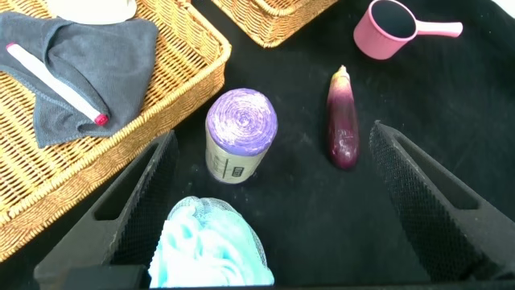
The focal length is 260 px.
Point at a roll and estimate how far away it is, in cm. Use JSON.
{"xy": [242, 117], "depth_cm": 22.7}
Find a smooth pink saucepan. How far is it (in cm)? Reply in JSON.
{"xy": [389, 26], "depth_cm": 43.3}
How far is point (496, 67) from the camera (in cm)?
50.4
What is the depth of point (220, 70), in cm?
31.7
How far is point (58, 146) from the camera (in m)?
0.289
